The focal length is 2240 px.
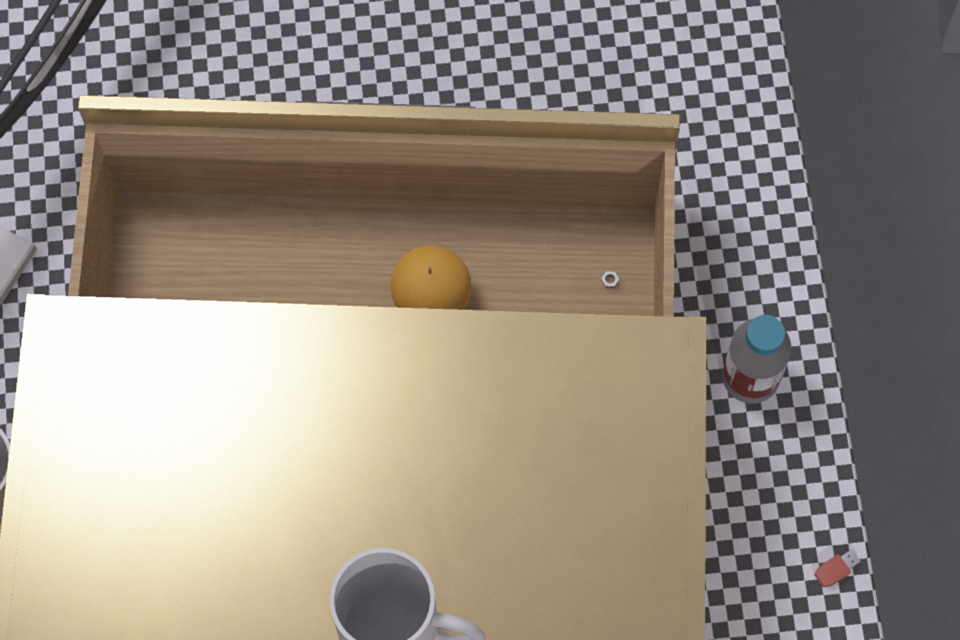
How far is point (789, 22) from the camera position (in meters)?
2.891

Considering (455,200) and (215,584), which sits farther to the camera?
(455,200)

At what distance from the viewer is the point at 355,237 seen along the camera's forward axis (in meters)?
1.923

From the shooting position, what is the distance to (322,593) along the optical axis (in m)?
1.651

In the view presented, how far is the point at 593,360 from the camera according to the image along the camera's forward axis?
171.1 centimetres

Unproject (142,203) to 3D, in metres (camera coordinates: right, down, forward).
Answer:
(-0.291, -0.100, 1.935)

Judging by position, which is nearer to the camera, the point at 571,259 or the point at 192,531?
the point at 192,531

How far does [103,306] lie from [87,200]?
0.119 m

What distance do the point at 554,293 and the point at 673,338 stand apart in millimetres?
209

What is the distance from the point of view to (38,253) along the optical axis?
1.937 meters

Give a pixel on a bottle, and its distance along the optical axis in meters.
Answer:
[756,359], 1.805 meters

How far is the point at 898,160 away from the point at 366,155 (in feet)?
3.797

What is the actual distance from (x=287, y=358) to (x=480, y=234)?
0.907 feet

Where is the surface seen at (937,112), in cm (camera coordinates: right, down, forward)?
(58.0, -26.3, 284.6)

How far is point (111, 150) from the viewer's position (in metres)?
1.858

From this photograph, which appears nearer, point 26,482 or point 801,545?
point 26,482

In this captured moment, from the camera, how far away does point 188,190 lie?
193.2 cm

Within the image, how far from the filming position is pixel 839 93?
9.370 ft
